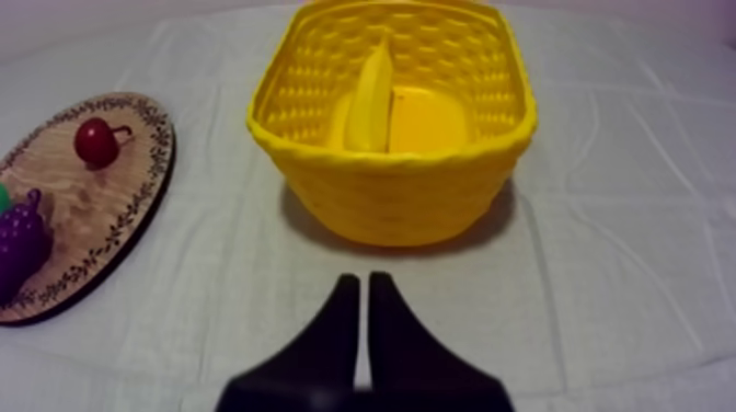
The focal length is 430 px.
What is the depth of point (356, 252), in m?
0.312
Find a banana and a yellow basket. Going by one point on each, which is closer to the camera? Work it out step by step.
Banana: at (369, 98), depth ~ 36.6 cm
Yellow basket: at (395, 203), depth ~ 25.0 cm
Comparison: 25.0 < 36.6
Closer to the camera: yellow basket
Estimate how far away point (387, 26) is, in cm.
38.0
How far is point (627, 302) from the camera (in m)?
0.275
